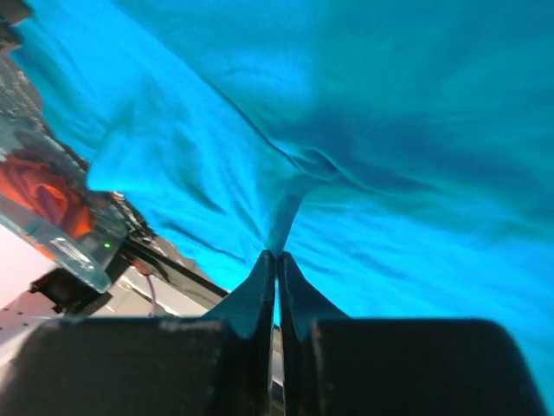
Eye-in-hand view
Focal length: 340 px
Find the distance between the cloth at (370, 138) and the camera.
5 inches.
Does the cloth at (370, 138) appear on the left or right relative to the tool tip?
Right.
